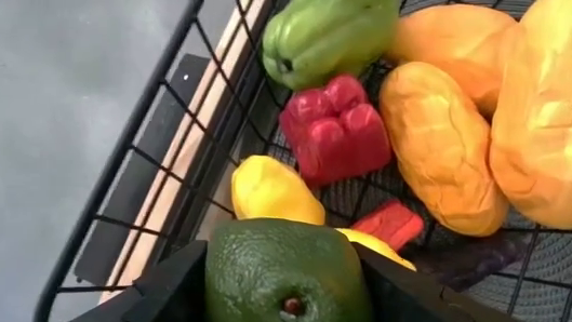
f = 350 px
For my lab report, what is the width of the red pepper at 330,120 in centimetres? Use a full sentence.
The span of the red pepper at 330,120 from edge to edge is 5.3 cm.

In terms of depth, which comes first from the camera: the basket or the red pepper at 330,120? Use a full sentence.
Weighing the basket against the red pepper at 330,120 for camera distance, the nearer is the red pepper.

What is the depth value of the green pepper at 328,37 in centimetres? Use a full sentence.
From where the picture was taken, the green pepper at 328,37 is about 18.1 cm away.

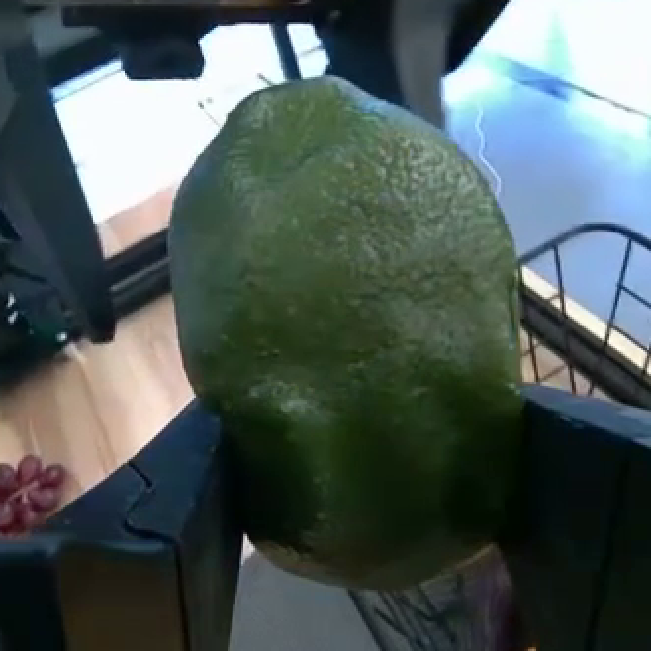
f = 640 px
For my lab report, what is the width of the green fruit in centimetres? Use a full sentence.
The span of the green fruit from edge to edge is 4.6 cm.

What is the depth value of the green fruit in centimetres? Use a full sentence.
From where the picture was taken, the green fruit is about 7.9 cm away.

